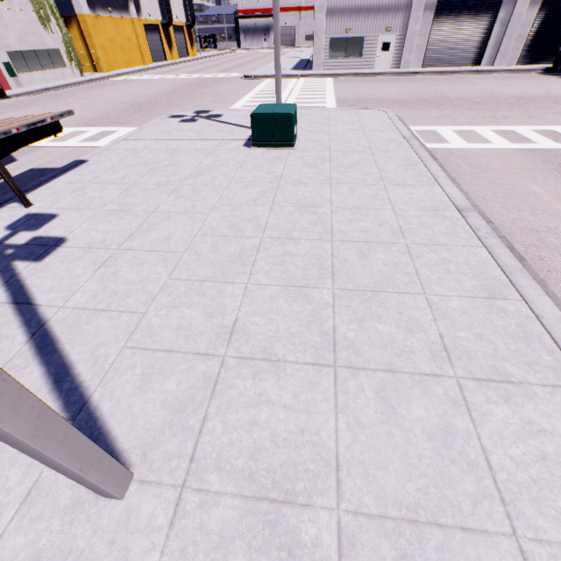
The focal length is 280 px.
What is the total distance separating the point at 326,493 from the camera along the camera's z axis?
2.23 meters

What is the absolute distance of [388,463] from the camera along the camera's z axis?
2371 mm

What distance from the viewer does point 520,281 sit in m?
3.96

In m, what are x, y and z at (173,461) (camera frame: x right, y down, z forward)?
(-0.92, 1.57, 2.43)

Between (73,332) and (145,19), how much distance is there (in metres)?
54.8

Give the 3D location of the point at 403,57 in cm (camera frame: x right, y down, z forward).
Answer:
(1113, -2016, 2534)

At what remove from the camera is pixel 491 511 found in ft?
6.94

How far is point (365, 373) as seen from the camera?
118 inches

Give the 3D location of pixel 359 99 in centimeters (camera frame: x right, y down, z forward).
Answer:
(466, -1064, 1648)

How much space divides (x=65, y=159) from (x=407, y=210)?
1113 centimetres

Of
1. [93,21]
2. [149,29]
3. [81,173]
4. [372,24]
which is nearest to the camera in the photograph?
[81,173]

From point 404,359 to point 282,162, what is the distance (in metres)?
6.61

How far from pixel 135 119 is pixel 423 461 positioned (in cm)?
1751

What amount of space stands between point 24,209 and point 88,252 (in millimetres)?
2917

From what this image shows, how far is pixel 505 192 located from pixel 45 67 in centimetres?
3731

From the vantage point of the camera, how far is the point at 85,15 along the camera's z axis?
96.5 ft

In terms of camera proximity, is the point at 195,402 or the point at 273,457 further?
the point at 195,402

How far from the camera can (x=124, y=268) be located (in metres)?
4.54

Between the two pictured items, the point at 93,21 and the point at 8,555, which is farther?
the point at 93,21

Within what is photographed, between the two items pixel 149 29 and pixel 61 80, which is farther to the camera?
pixel 149 29

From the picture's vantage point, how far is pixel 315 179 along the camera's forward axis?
23.0 feet

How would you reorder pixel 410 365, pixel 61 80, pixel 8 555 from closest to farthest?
pixel 8 555
pixel 410 365
pixel 61 80

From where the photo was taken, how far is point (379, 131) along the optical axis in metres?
10.1
